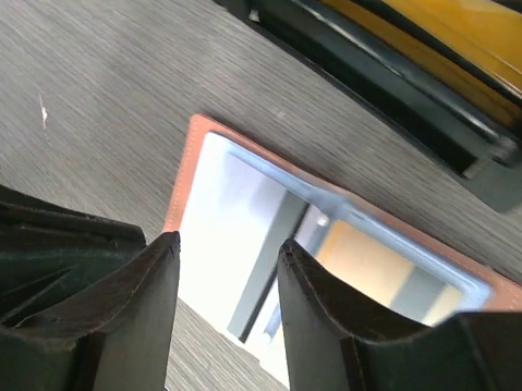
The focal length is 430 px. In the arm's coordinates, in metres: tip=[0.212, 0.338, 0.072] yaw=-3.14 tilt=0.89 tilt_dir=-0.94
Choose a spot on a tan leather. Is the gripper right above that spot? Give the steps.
Tan leather: pixel (510, 297)
Going straight down, the gripper lands at: (292, 218)
Gap right in the image ~ 0.084 m
Gap up in the image ~ -0.018 m
Image right, in the arm's axes = (cos(yaw), sin(yaw)) = (cos(-3.14), sin(-3.14)) = (-1.000, -0.002)
Image up, in the arm's axes = (-sin(yaw), cos(yaw)) = (0.002, -1.000)
Move = gap right * image right + gap up * image up = 0.084 * (-1.000, -0.002) + (-0.018) * (0.002, -1.000) = (-0.084, 0.018) m
Target = tip + move = (0.212, 0.338) + (-0.084, 0.018) = (0.128, 0.356) m
Length of the move = sqrt((-0.084)**2 + 0.018**2) = 0.086 m
Lined up (within 0.02 m)? 0.086 >= 0.02, so no
